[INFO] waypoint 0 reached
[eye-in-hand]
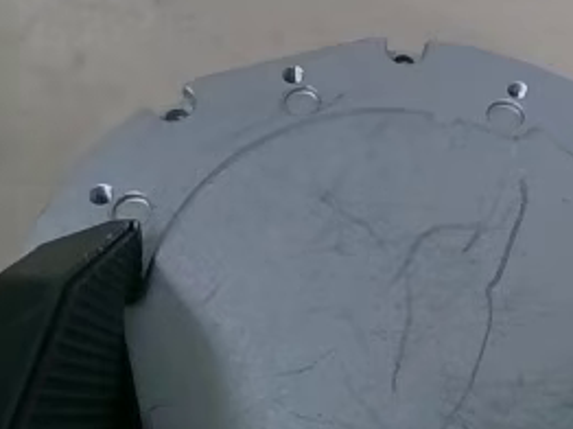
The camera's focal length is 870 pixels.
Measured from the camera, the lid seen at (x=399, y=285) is 0.09 m away.
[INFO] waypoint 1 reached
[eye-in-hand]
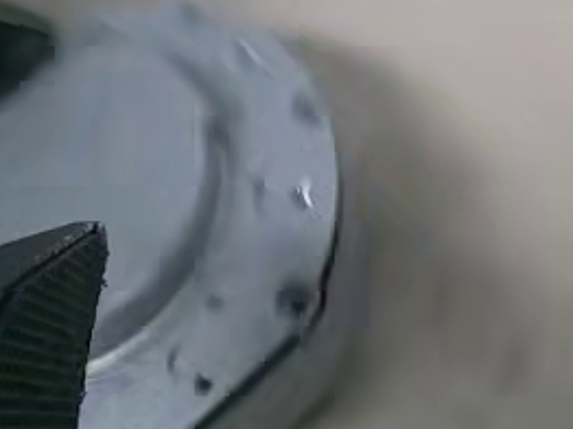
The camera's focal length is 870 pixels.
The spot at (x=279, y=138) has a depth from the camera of 0.13 m.
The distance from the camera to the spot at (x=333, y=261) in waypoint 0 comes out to 0.09 m.
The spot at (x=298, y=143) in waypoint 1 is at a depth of 0.13 m.
